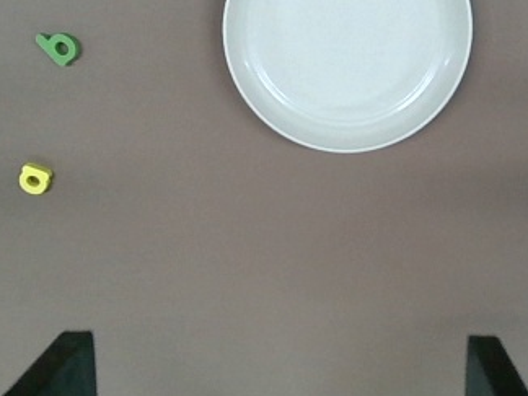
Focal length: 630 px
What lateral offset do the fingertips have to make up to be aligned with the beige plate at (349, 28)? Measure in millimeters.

Right by 32 millimeters

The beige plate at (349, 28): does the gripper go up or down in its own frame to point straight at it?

Up

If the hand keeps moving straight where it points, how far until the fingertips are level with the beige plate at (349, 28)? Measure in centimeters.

37.0 centimeters

